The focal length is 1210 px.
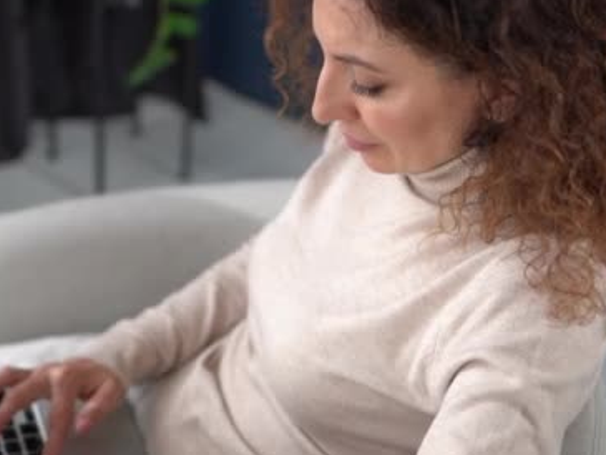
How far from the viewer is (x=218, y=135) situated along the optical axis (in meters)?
3.19

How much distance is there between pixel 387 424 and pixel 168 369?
0.35 m

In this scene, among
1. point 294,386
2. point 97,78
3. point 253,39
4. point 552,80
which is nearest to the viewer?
point 552,80

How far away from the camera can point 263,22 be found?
122 inches

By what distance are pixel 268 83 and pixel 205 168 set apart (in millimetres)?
372

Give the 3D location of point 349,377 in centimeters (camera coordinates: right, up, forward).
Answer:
(4, -13, 104)

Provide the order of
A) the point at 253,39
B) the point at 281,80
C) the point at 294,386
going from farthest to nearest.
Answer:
the point at 253,39 > the point at 281,80 > the point at 294,386

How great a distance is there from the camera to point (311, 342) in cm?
107

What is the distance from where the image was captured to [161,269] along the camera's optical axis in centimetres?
148

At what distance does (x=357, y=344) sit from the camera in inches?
40.3

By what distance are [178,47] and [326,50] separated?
6.95ft

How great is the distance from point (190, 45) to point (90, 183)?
1.39ft

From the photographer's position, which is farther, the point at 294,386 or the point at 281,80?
the point at 281,80

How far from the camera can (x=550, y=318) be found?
2.87 ft

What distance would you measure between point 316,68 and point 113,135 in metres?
1.96

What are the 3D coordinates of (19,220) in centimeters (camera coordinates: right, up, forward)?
(-34, 1, 144)

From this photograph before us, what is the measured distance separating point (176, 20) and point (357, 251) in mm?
1918

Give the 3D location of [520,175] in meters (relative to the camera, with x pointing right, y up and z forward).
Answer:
(0.16, 0.04, 0.91)

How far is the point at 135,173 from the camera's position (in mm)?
2945

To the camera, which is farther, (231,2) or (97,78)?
(231,2)

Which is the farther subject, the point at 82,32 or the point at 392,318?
the point at 82,32

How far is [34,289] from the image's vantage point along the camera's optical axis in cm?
143

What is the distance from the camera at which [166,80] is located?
10.4 ft
